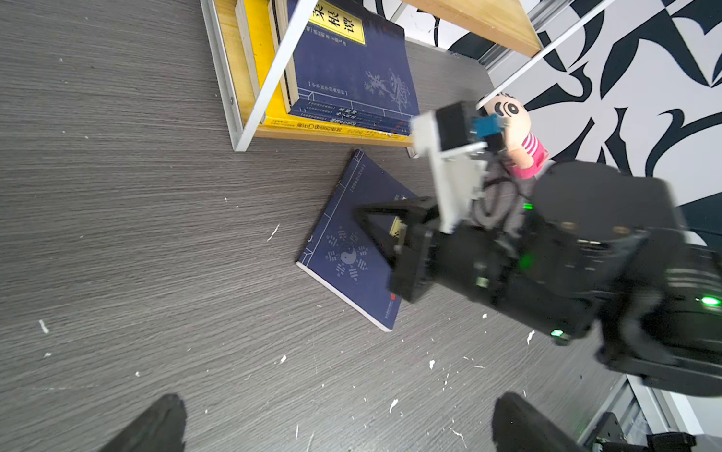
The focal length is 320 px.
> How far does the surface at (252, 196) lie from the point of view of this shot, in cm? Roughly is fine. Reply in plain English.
The camera is separated from the surface at (252, 196) by 33 cm.
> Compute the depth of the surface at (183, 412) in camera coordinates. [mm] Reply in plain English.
Looking through the camera, the surface at (183, 412) is about 93 mm away.
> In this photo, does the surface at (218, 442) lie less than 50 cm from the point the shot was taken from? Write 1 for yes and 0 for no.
1
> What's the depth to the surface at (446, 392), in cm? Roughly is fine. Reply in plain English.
The range from the camera to the surface at (446, 392) is 40 cm.
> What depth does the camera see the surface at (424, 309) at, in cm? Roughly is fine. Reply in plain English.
The surface at (424, 309) appears at a camera distance of 42 cm.
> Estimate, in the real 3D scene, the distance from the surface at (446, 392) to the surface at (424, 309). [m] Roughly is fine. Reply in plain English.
Straight-line distance, the surface at (446, 392) to the surface at (424, 309): 0.09 m.
